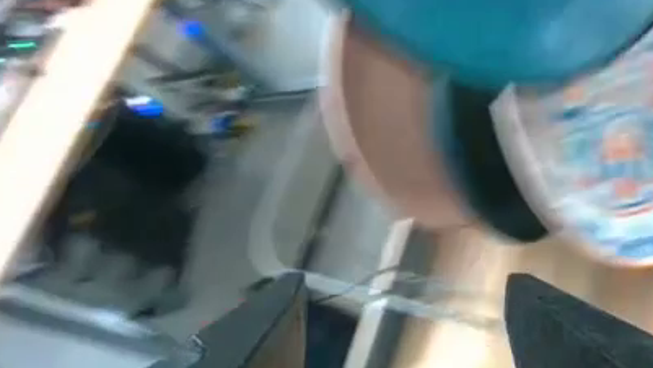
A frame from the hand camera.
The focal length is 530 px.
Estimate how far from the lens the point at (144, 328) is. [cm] approx. 225.5 cm
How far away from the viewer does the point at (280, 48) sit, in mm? approx. 2638 mm
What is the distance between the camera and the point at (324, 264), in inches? approx. 68.5 in
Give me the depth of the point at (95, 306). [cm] approx. 214.5 cm
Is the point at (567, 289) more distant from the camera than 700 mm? no
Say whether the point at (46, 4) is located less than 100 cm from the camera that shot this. no
